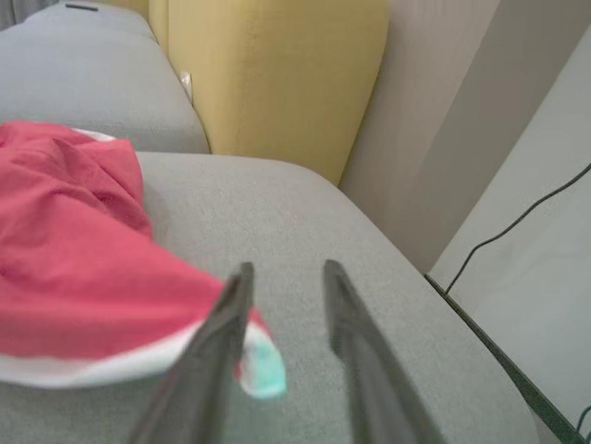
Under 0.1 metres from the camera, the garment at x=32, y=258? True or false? false
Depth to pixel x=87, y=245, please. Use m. 0.171
